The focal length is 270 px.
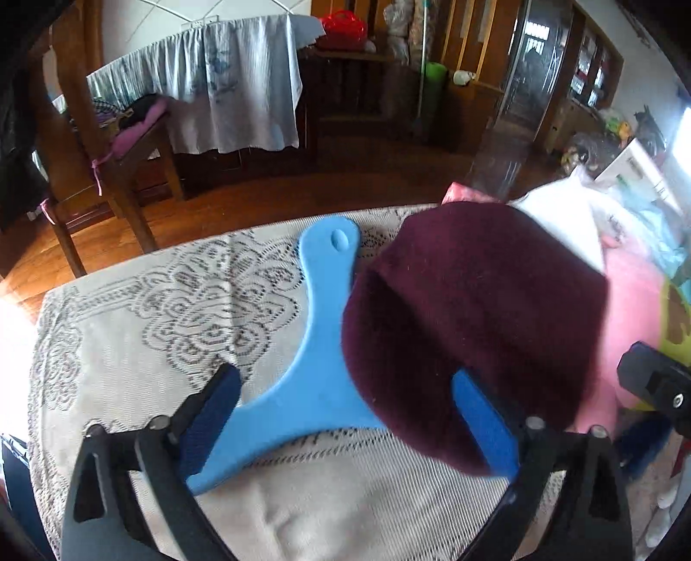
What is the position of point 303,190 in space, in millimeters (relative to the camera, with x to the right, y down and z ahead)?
(-172, -422, 1032)

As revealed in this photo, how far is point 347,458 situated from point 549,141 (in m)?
3.505

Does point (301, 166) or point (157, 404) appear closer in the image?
point (157, 404)

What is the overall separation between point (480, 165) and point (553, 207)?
1.723 meters

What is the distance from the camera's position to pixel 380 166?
1220 mm

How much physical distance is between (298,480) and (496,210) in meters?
0.220

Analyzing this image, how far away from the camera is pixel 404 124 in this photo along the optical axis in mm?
1489

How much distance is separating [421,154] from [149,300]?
157.9 cm

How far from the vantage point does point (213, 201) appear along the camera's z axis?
0.960m

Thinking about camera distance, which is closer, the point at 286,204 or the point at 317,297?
the point at 317,297

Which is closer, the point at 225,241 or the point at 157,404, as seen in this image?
the point at 157,404

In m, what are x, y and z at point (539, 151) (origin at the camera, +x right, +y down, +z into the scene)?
(2.318, -1.680, 2.176)

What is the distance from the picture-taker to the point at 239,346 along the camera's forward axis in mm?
170

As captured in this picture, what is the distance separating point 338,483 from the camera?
12.5cm

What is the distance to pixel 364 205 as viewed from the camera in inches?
39.92

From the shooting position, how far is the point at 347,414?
0.141 metres

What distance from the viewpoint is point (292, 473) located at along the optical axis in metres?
0.127

